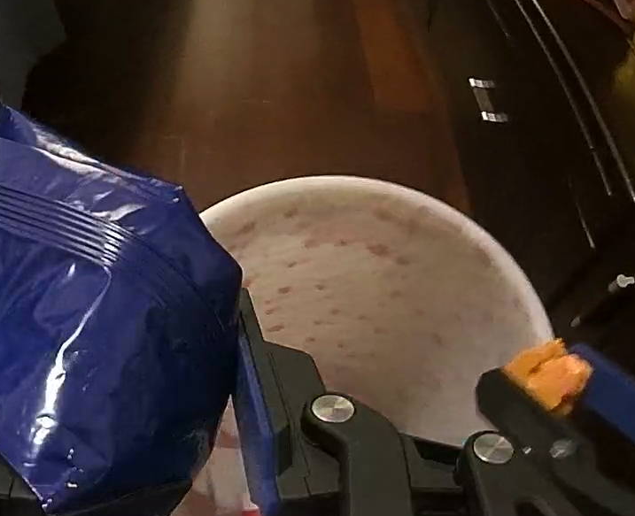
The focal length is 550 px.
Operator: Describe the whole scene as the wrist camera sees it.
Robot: A dark gripper holds a shiny blue package on the left, above a round, pale container with reddish specks inside. A lumpy orange piece sits by the gripper's right finger. Behind them are a brown wooden-looking surface and dark, glossy surfaces with a metallic fitting.
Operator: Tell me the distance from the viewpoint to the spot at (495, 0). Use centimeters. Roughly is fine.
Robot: 63 centimetres
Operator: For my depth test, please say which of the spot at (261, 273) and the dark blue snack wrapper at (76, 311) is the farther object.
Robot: the spot at (261, 273)
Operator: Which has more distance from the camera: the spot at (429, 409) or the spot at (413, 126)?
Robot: the spot at (413, 126)
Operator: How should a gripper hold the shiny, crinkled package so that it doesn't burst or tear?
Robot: Gently, with light, even pressure
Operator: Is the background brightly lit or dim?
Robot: Dim
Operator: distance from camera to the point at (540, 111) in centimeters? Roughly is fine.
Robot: 56 centimetres
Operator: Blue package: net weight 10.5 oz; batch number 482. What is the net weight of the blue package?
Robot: 10.5 oz
